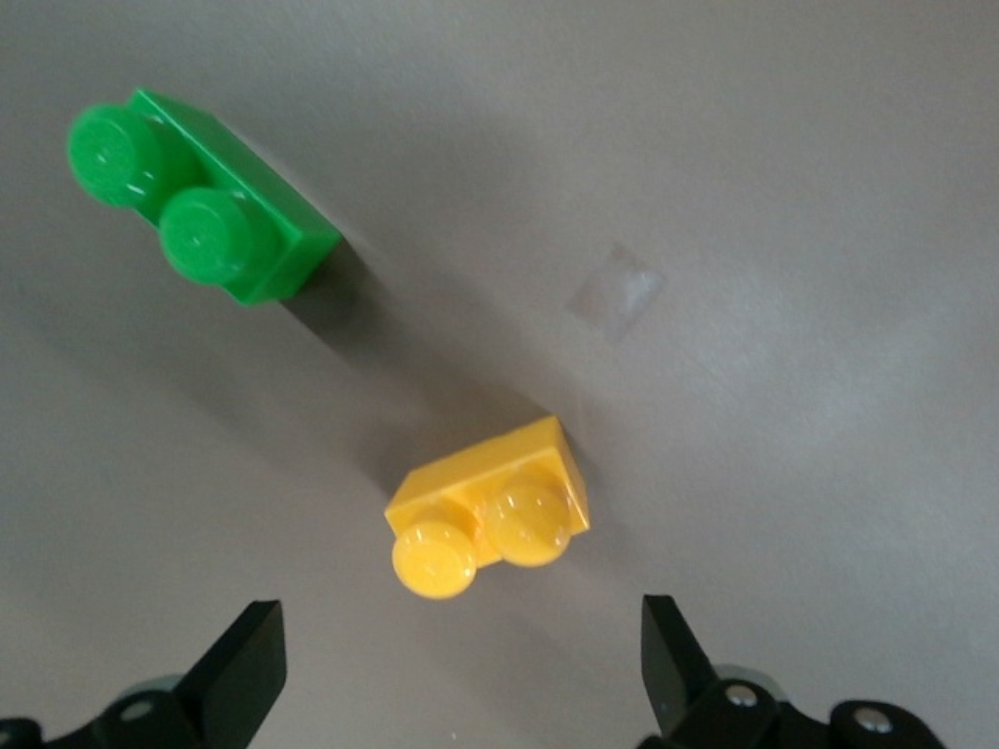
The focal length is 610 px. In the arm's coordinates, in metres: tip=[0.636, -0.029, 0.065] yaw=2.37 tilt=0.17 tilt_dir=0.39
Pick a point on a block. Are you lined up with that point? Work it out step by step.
Block: at (504, 498)
Going straight down, the gripper lands at: (477, 555)
Gap right in the picture ≈ 0.009 m
Gap up in the picture ≈ 0.018 m
Picture right, in the arm's axes = (cos(yaw), sin(yaw)) = (cos(2.37), sin(2.37)) = (-0.717, 0.697)
Picture up, in the arm's axes = (-sin(yaw), cos(yaw)) = (-0.697, -0.717)
Move = gap right × picture right + gap up × picture up = 0.009 × (-0.717, 0.697) + 0.018 × (-0.697, -0.717) = (-0.019, -0.007) m
Goal = tip + move = (0.636, -0.029) + (-0.019, -0.007) = (0.617, -0.036) m
Length of the move = √((-0.019)² + (-0.007)²) = 0.02025 m
Lined up (within 0.02 m)? 0.02025 ≥ 0.02, so no
